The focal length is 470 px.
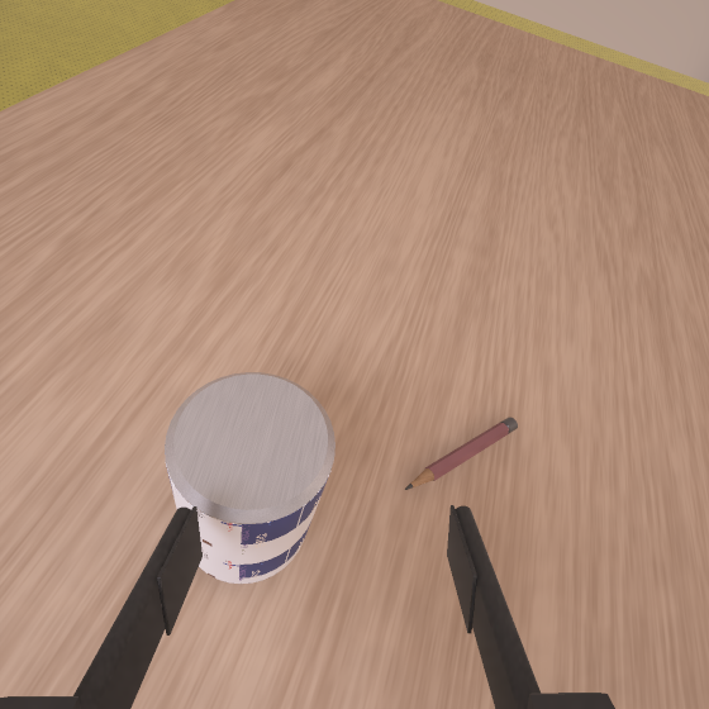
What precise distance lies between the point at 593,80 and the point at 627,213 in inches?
19.51

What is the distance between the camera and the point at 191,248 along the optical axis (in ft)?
1.40

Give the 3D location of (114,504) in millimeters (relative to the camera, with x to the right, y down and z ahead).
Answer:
(-143, 90, 282)

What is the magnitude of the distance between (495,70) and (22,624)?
1.01 metres

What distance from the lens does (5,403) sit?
1.006ft

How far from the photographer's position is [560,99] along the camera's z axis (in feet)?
2.79

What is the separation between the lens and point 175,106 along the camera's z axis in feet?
1.87

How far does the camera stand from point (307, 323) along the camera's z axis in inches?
15.79

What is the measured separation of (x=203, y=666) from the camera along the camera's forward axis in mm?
243

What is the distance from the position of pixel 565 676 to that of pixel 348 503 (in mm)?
159

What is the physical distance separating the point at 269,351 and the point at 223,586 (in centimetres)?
17.2

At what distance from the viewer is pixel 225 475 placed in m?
0.19

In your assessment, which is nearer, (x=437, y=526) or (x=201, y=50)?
(x=437, y=526)

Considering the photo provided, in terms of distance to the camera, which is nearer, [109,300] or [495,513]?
[495,513]

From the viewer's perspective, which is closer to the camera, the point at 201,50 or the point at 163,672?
the point at 163,672

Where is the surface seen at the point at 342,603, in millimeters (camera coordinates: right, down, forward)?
(-7, 144, 275)

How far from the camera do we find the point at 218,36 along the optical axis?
72.1 cm
